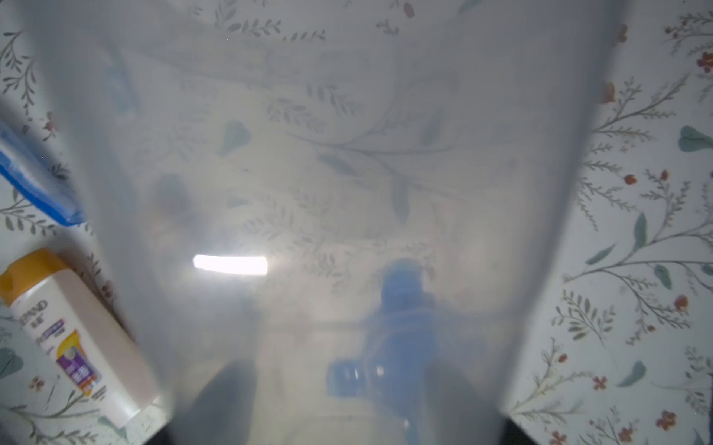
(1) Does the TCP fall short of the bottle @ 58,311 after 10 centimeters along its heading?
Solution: No
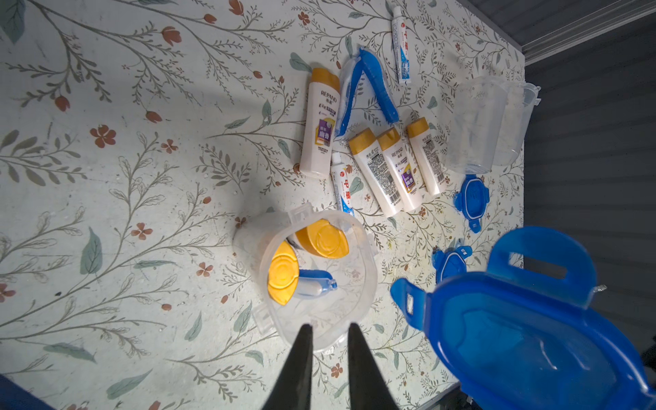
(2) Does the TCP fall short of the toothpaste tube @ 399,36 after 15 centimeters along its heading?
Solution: Yes
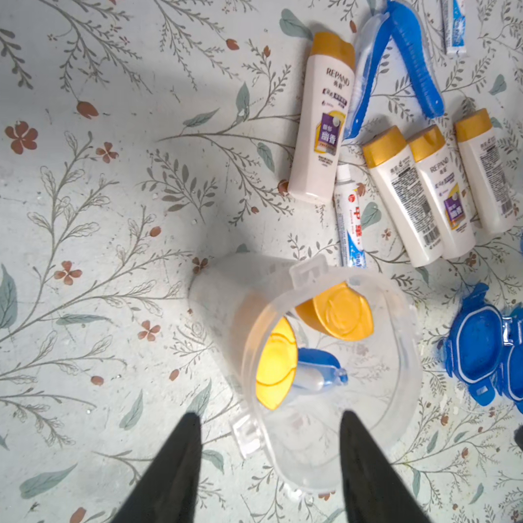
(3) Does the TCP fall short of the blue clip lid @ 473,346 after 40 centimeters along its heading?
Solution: No
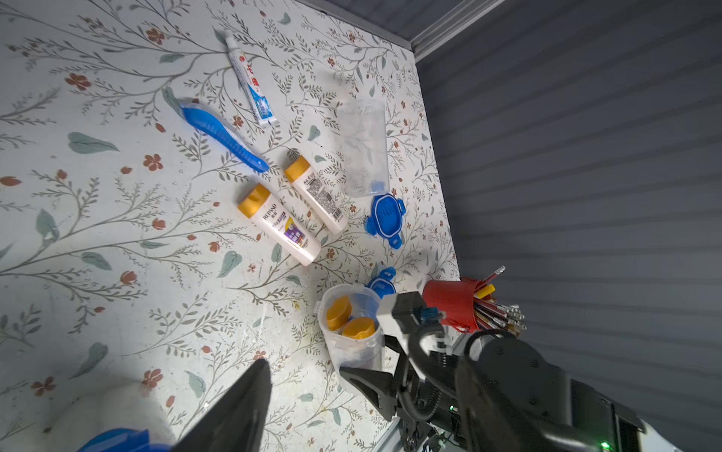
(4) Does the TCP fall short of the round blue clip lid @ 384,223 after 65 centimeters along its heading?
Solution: No
